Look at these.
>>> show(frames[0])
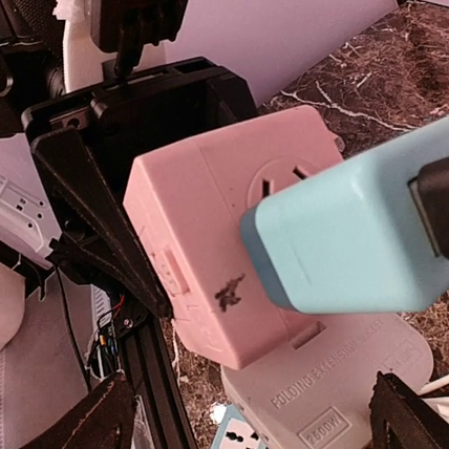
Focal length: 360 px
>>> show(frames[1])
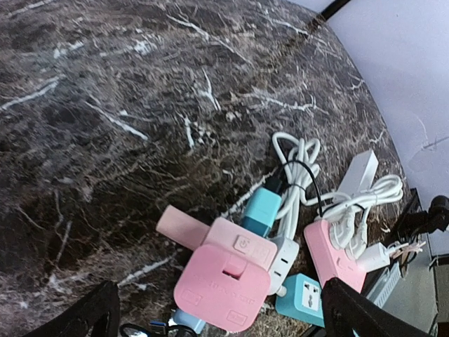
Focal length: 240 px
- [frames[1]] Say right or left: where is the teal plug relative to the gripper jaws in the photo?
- right
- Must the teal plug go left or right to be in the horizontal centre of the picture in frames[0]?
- left
